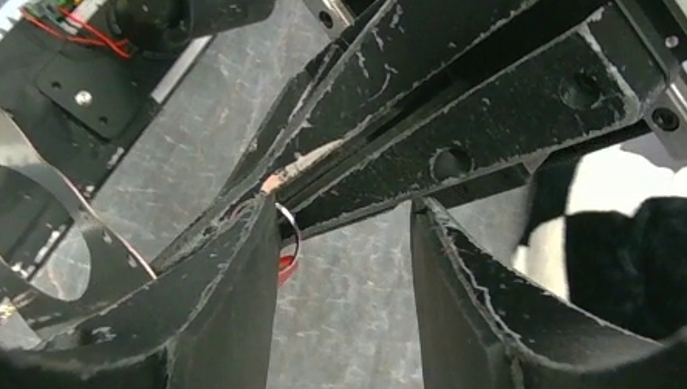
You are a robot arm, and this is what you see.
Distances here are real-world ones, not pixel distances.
[request] I want to know how far the spot at (37, 89) is from the spot at (615, 161).
[reply] It's about 511 mm.
[request] How far off is the spot at (37, 89) from whoever took this picture?
[reply] I'd estimate 466 mm.
[request] The spot at (140, 6) vs the spot at (338, 99), which is nearer the lens?
[reply] The spot at (338, 99).
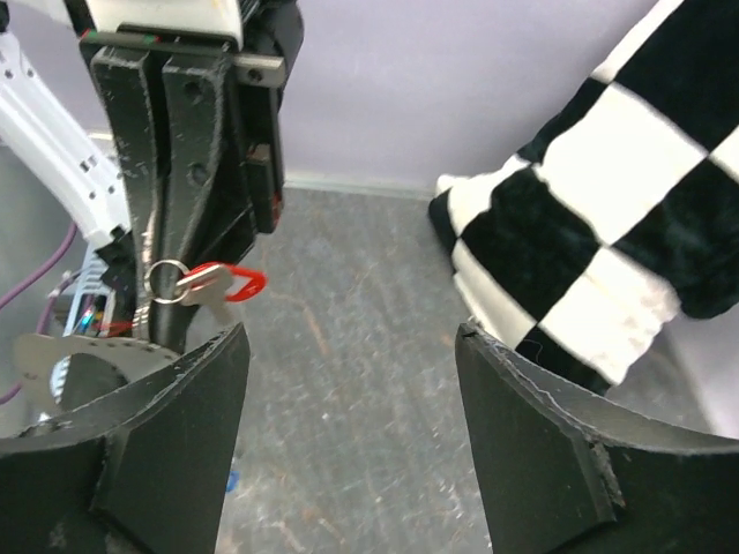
[request] I want to know how far the spot at (141, 146) is from the spot at (402, 215).
[reply] It's about 612 mm.
[request] How far off is the spot at (434, 196) from whoever took this picture?
[reply] I'd estimate 813 mm.
[request] The spot at (278, 336) vs the spot at (179, 511), which is nearer the lens?
[reply] The spot at (179, 511).
